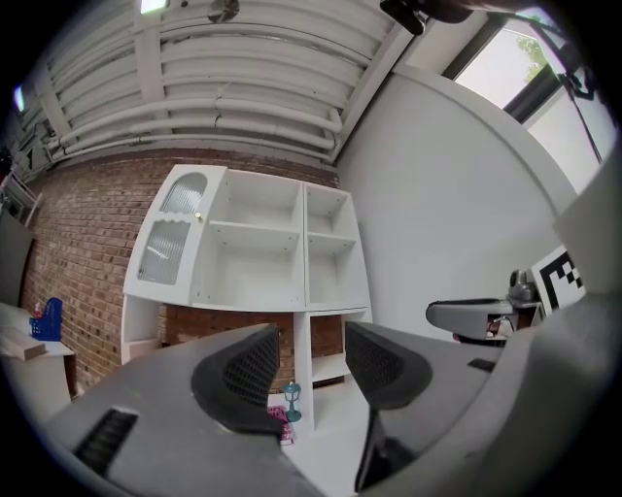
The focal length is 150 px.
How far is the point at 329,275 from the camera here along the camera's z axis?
0.868 m

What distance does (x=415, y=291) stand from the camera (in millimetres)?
580

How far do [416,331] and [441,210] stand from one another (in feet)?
1.808

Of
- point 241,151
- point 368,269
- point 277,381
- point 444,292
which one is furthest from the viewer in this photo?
point 241,151

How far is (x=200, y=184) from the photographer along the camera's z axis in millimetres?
554

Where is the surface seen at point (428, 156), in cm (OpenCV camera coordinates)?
(58.2, -45.3, 54.6)

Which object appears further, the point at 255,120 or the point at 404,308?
the point at 255,120

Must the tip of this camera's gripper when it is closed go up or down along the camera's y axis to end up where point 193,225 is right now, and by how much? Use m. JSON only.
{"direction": "up", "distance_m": 0.137}

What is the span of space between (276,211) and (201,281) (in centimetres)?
59.7

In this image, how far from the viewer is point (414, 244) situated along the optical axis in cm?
62.2

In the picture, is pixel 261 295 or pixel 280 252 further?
pixel 280 252

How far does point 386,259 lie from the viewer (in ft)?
2.560

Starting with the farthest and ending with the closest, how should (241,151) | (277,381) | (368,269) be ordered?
(241,151) > (368,269) > (277,381)

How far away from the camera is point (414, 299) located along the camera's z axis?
1.896 ft

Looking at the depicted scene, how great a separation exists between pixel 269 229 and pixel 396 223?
661 millimetres

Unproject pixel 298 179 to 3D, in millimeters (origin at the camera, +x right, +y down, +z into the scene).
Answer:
(-111, -618, 1251)

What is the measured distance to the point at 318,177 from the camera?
1.357 metres

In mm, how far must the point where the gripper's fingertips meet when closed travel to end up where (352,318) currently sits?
665

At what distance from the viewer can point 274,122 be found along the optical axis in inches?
39.61

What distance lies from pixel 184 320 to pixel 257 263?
1.663 ft

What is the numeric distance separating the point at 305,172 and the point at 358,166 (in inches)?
19.46

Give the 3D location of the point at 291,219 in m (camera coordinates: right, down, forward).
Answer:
(-0.124, -0.171, 0.893)

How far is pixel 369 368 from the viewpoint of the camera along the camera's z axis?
0.066m

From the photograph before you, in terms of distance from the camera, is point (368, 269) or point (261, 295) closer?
point (261, 295)

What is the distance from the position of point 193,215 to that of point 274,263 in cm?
45.8

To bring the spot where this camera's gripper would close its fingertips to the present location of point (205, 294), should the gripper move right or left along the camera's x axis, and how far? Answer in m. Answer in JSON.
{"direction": "left", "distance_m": 0.454}

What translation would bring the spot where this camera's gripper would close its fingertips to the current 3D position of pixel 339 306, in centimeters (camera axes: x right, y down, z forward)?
(10.7, 18.5, 45.1)
